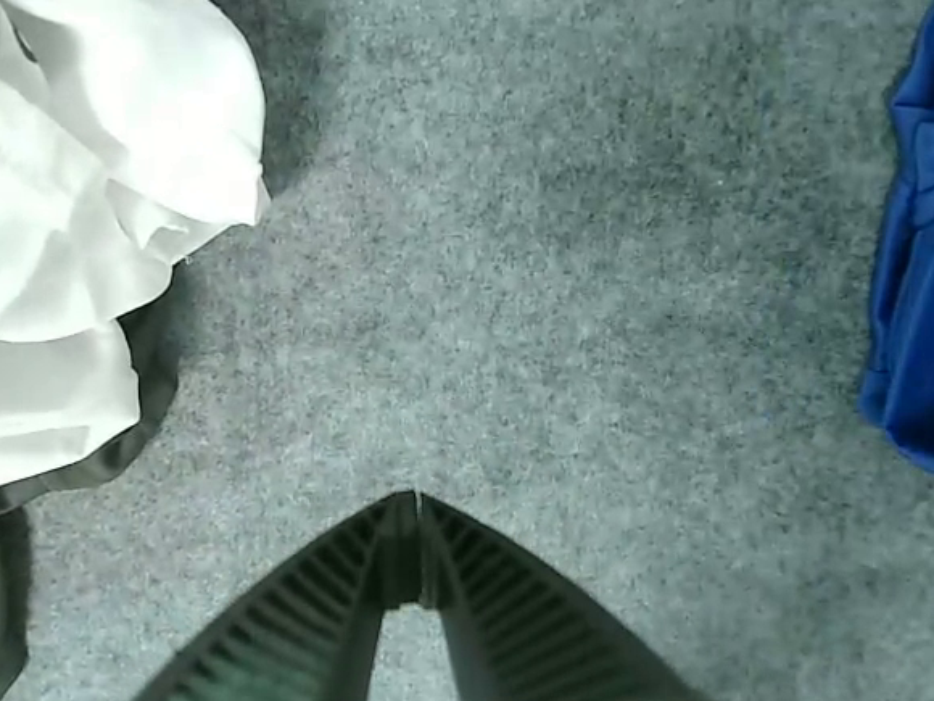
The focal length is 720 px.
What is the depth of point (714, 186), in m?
0.215
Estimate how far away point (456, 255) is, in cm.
22.3
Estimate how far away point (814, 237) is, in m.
0.219
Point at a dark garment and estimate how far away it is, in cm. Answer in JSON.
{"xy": [920, 387], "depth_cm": 20.5}
